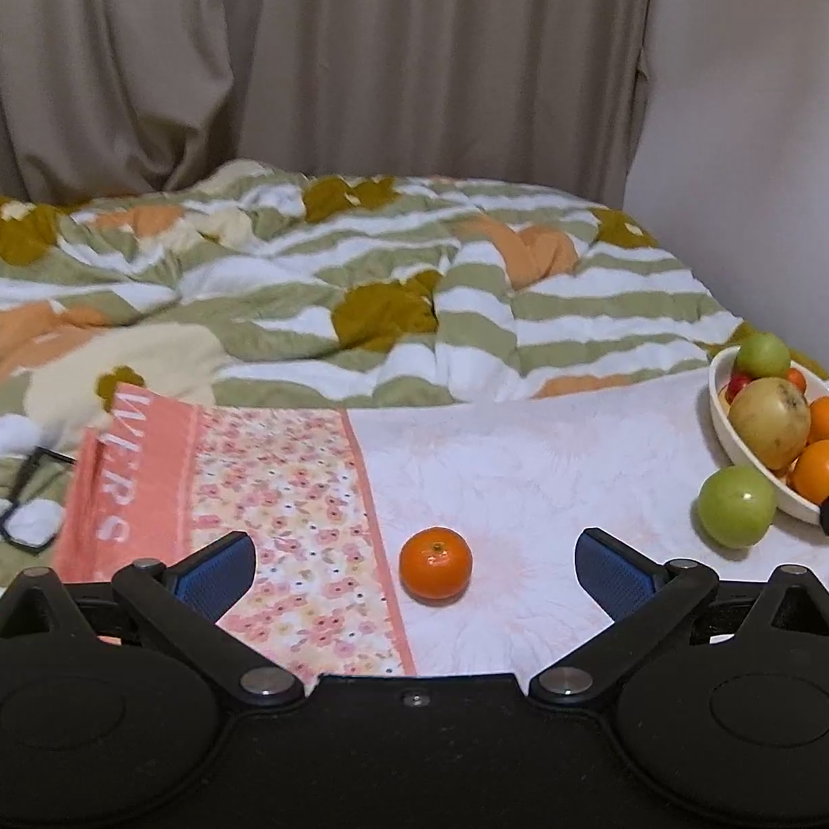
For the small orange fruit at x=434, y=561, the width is 37 mm.
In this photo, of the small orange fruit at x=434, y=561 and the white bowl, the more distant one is the white bowl.
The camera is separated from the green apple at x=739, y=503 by 263 mm.
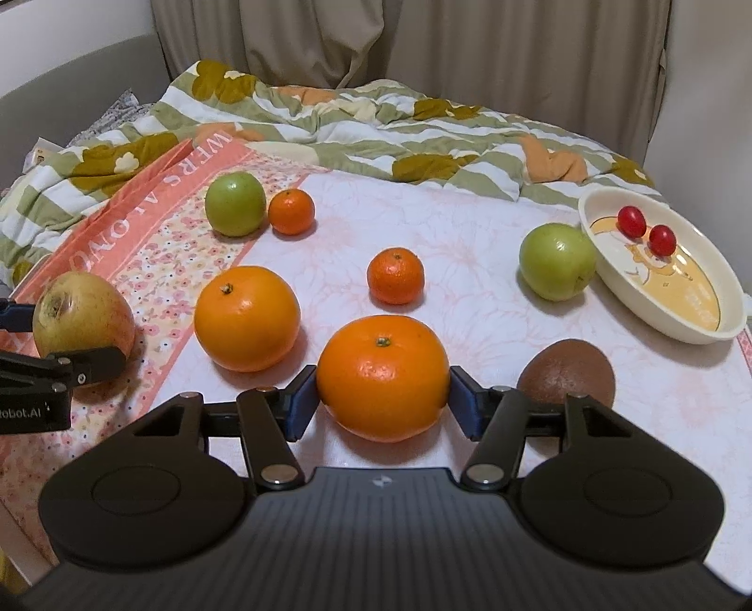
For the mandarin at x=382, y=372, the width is 49 mm.
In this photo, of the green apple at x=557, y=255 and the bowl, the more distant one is the bowl.
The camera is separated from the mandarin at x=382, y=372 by 117 mm.
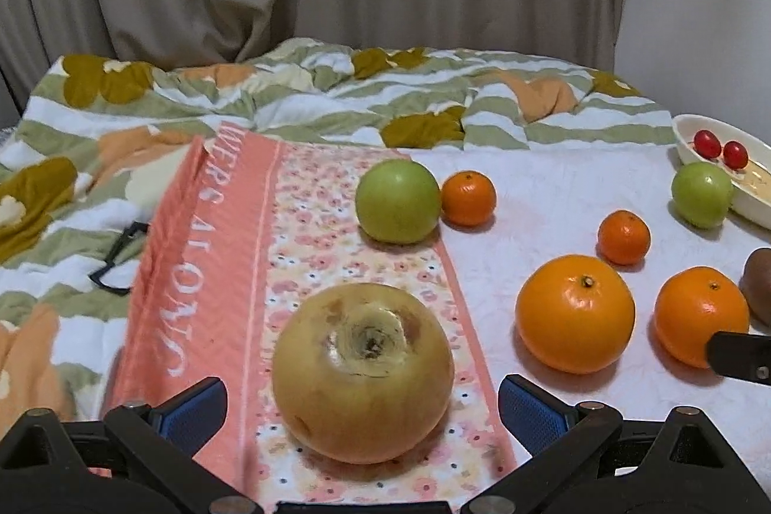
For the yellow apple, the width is 66 mm.
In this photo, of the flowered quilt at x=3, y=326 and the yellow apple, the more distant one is the flowered quilt.
